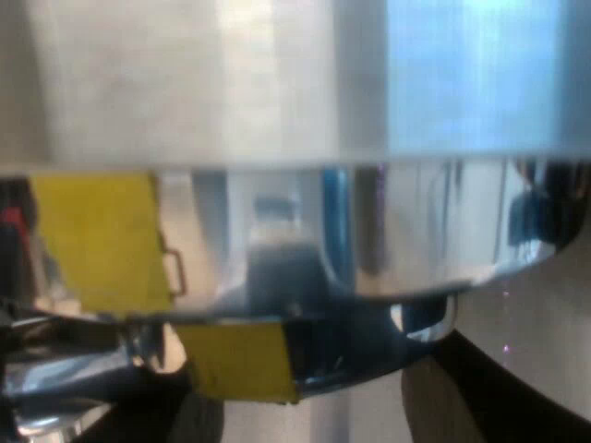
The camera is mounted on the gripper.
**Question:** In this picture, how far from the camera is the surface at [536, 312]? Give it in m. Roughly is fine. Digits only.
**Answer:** 0.16

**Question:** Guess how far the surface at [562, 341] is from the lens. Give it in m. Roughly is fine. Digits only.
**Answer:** 0.16

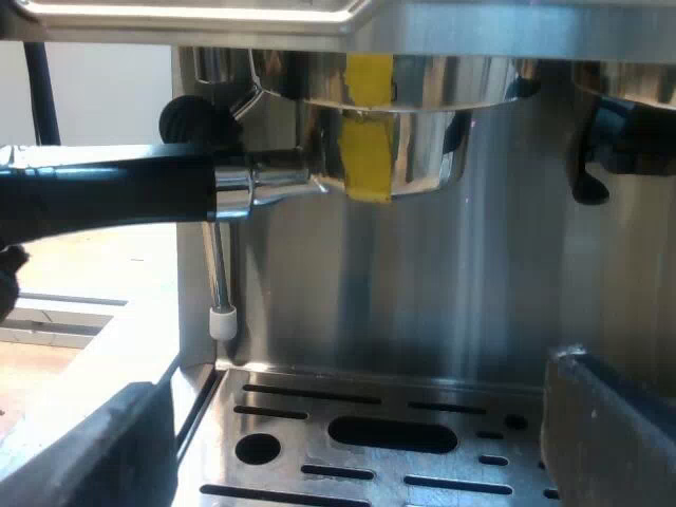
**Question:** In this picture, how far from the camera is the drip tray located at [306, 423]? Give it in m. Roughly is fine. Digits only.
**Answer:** 0.29

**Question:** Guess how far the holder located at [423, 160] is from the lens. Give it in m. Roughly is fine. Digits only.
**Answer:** 0.21

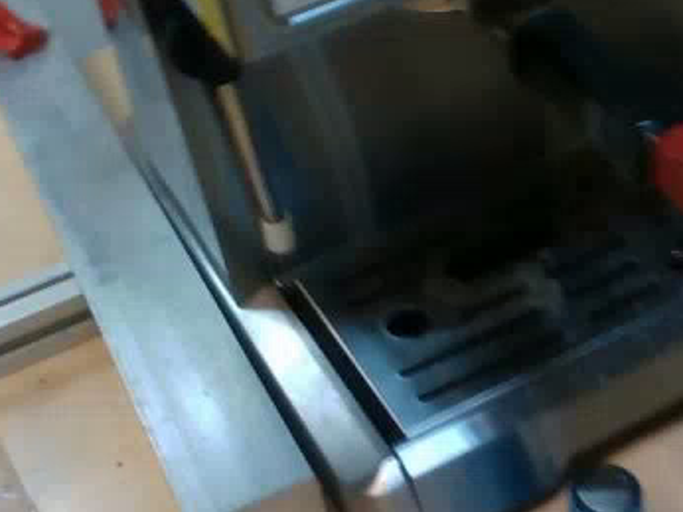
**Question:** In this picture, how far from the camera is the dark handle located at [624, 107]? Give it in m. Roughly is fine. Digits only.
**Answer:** 0.35

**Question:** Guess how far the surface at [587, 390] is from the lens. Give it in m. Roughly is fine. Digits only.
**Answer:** 0.46

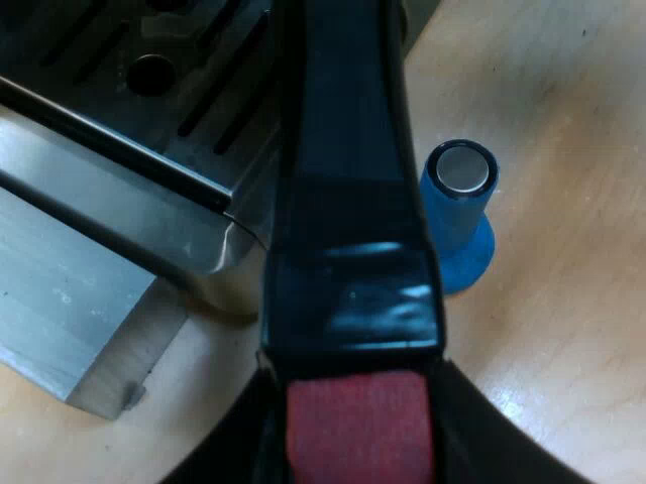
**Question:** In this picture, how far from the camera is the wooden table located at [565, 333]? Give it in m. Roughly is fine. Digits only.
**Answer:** 0.26

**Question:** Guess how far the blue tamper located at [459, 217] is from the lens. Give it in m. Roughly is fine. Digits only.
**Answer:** 0.22

